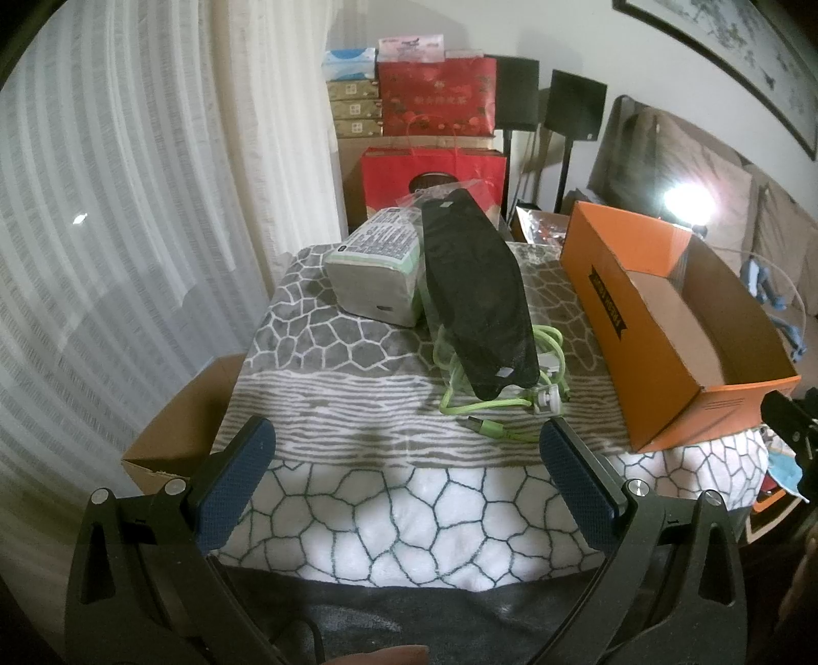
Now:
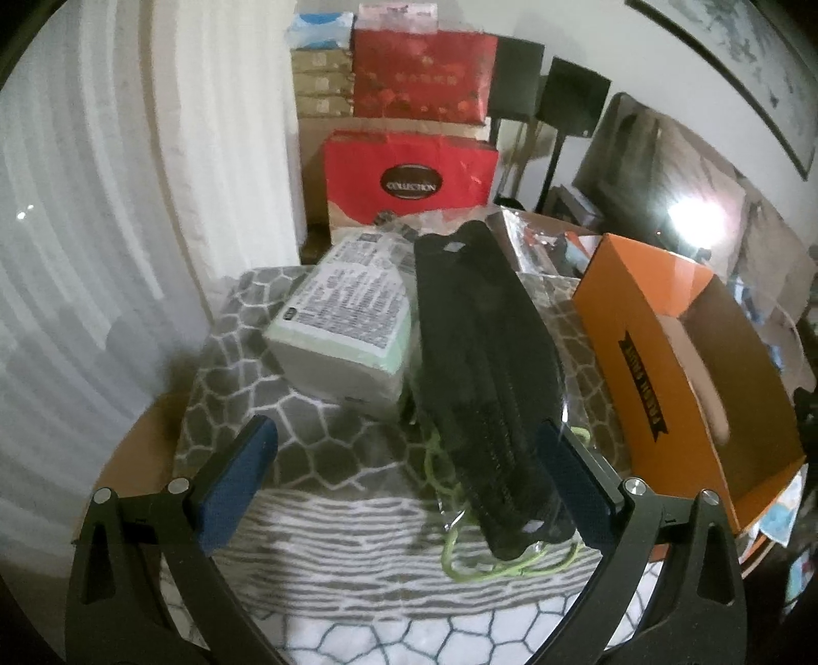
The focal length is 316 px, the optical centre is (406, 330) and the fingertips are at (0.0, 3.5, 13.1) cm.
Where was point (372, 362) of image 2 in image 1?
[393, 266]
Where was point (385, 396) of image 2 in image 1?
[403, 296]
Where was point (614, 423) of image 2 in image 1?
[593, 341]
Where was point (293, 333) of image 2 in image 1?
[344, 257]
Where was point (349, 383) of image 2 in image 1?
[379, 292]
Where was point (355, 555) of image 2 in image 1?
[375, 414]
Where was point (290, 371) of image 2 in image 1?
[340, 293]
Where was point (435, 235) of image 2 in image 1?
[435, 199]
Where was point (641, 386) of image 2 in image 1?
[605, 302]
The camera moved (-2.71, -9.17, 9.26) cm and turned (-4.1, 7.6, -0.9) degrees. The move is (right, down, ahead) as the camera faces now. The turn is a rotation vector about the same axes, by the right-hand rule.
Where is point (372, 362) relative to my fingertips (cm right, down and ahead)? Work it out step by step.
Same point in image 1: (393, 266)
Lens distortion: small
With the camera's turn undone = (393, 266) rotated by (4.1, -7.6, 0.9) degrees = (351, 240)
Disparity in y = 240 − 362 = -122 px
Pixels from centre = 240 − 330 = -90 px
Depth = (focal length × move down − pixels from centre × move ahead) ÷ disparity = (316 × (-9.17) − (-90) × 9.26) ÷ (-122) = (-2897.72 − (-833.4)) ÷ (-122) = -2064.32 ÷ (-122) = 16.9 cm
Right of the camera = (x − centre x) × depth ÷ focal length = (372 − 406) × 16.9 ÷ 316 = -1.8 cm
Down from the camera = (y − centre y) × depth ÷ focal length = (362 − 330) × 16.9 ÷ 316 = 1.7 cm
Offset = (right, down, depth) − fingertips = (-1.8, 1.7, 16.9) − (0.0, 3.5, 13.1) = (-1.8, -1.8, 3.8) cm
Would closing now pinch that exact spot? no
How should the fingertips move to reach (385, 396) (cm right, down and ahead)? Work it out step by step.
Same point in image 1: (403, 296)
Lens distortion: small
With the camera's turn undone = (403, 296) rotated by (4.1, -7.6, 0.9) degrees = (361, 272)
Disparity in y = 272 − 396 = -124 px
Pixels from centre = 272 − 330 = -58 px
Depth = (focal length × move down − pixels from centre × move ahead) ÷ disparity = (316 × (-9.17) − (-58) × 9.26) ÷ (-124) = (-2897.72 − (-537.08)) ÷ (-124) = -2360.64 ÷ (-124) = 19.0 cm
Right of the camera = (x − centre x) × depth ÷ focal length = (385 − 406) × 19.0 ÷ 316 = -1.3 cm
Down from the camera = (y − centre y) × depth ÷ focal length = (396 − 330) × 19.0 ÷ 316 = 4.0 cm
Offset = (right, down, depth) − fingertips = (-1.3, 4.0, 19.0) − (0.0, 3.5, 13.1) = (-1.3, 0.5, 5.9) cm
Would closing now pinch that exact spot? no
